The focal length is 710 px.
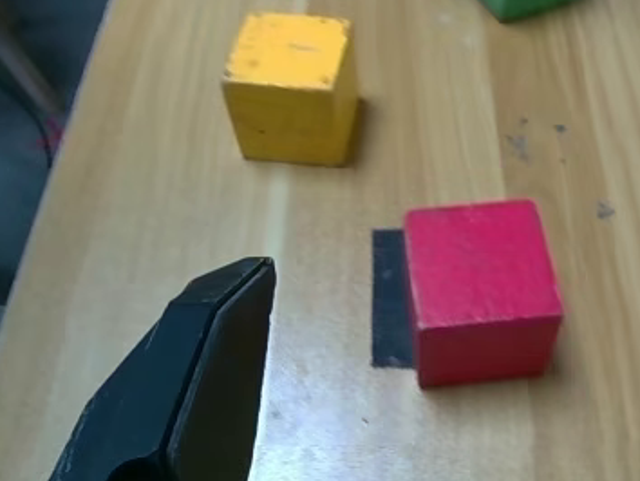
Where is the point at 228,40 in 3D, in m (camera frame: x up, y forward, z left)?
(0.087, 0.317, 0.039)

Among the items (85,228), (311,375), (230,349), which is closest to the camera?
(230,349)

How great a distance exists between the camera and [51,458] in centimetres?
21.6

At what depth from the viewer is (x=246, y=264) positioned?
0.396ft

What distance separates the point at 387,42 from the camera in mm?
309

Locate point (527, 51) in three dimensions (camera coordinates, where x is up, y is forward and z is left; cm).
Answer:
(8.1, 30.0, -8.9)

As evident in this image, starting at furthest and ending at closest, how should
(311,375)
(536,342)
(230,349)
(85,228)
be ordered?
(85,228)
(311,375)
(536,342)
(230,349)

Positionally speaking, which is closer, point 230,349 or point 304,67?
point 230,349

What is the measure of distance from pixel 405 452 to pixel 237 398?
114 mm

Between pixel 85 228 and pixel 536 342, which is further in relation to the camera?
pixel 85 228

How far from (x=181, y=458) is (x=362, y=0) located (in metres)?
0.280

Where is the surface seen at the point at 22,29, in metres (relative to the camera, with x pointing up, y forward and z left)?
(0.399, 1.423, 0.559)

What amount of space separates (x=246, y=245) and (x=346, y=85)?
6.8 centimetres

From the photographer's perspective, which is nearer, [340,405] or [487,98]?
[340,405]

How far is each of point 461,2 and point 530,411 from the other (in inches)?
7.71

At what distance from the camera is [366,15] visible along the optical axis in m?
0.320

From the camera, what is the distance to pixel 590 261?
9.28 inches

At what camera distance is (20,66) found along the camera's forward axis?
1262 millimetres

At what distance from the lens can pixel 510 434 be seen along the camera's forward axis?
204 mm

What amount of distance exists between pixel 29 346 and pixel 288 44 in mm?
133

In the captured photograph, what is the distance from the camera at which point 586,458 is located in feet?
0.647

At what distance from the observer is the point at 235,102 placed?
255mm

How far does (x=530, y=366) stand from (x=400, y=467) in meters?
0.049
